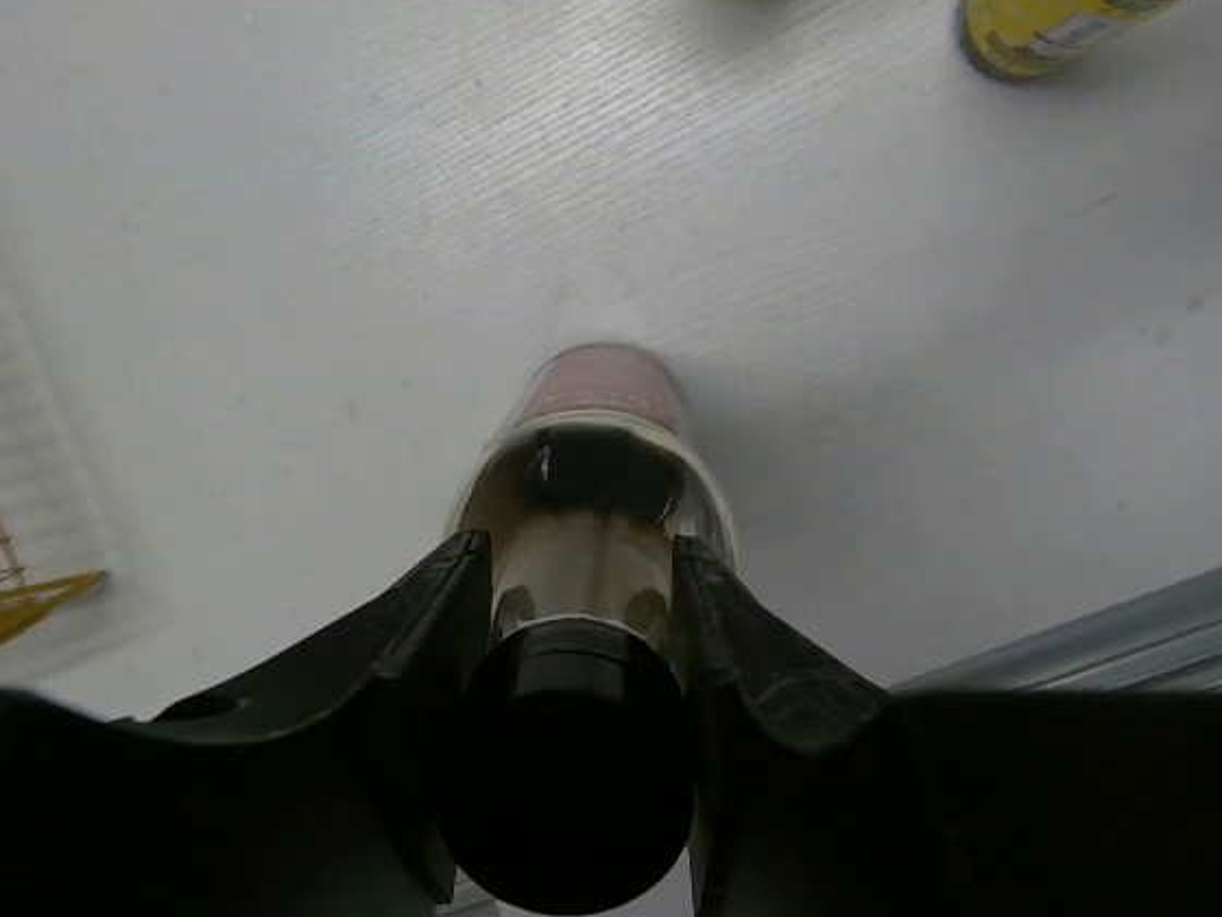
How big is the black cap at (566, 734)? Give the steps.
True span ≈ 3.4 cm
Endpoints: (566, 618), (566, 913)
Apparent span = 913 − 618 = 295 px
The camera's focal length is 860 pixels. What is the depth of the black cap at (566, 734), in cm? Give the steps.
Depth = focal length × true span / apparent span = 860 × 3.4 / 295 = 9.9 cm
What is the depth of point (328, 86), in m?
0.325
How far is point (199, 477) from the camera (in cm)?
37.2
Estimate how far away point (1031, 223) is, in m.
0.317
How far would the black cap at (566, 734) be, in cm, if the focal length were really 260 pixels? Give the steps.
Depth = focal length × true span / apparent span = 260 × 3.4 / 295 = 3.0 cm
